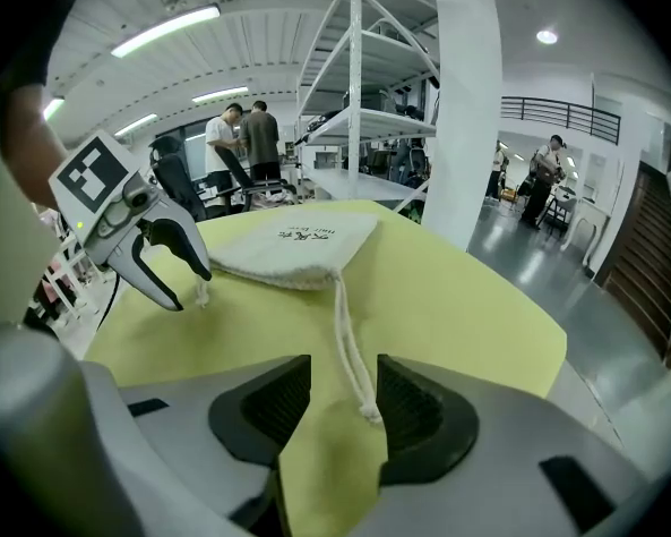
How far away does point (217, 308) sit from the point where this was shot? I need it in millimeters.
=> 178
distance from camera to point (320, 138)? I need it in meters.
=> 1.332
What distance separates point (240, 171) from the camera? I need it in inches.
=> 43.1
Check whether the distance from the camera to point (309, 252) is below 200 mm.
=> no
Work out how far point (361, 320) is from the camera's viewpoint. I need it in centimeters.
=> 16.6
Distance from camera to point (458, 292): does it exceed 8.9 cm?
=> yes
